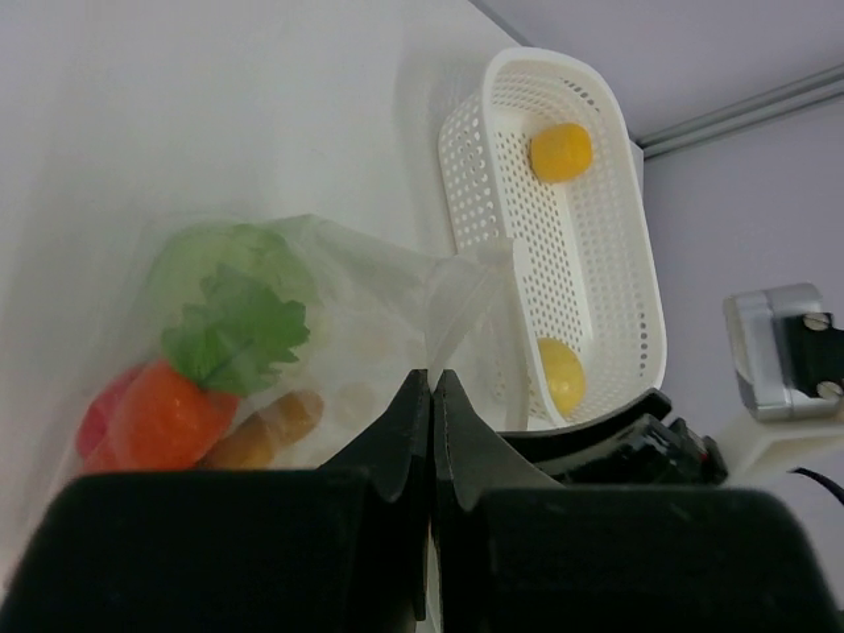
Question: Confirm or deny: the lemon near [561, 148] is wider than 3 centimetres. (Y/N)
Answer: Y.

